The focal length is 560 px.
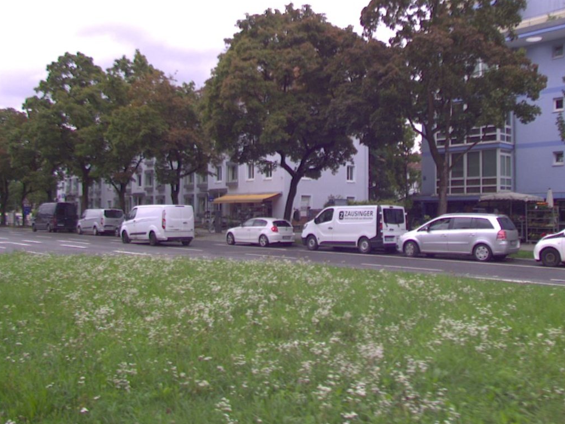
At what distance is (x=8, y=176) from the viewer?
197 feet

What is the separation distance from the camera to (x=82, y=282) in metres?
10.2

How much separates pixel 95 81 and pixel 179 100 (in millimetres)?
16051

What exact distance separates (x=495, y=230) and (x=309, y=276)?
1064cm

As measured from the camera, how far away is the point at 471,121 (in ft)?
80.6

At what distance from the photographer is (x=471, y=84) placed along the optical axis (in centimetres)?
2431

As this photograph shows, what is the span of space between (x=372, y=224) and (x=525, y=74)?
27.1ft

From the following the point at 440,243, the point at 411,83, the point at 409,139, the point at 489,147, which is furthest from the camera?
the point at 409,139

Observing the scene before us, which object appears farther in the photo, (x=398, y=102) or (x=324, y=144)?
(x=324, y=144)

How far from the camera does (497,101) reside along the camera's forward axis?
22.4 metres

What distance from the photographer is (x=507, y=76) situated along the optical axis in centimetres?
2170

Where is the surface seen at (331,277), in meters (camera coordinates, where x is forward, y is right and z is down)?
(10.01, 0.90, 1.15)

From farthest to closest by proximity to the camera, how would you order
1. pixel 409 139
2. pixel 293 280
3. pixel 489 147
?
pixel 409 139, pixel 489 147, pixel 293 280

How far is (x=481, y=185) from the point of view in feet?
97.3

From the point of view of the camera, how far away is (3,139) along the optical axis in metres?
58.4

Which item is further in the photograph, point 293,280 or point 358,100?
point 358,100

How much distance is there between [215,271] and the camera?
1095cm

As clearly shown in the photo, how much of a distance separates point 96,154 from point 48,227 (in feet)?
23.6

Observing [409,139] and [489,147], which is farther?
[409,139]

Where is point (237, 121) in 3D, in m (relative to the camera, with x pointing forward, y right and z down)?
(27.47, -2.17, -4.32)

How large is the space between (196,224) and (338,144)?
416 inches

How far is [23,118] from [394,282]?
56.1 meters

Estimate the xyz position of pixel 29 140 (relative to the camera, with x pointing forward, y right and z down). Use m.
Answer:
(48.99, -21.33, -5.93)
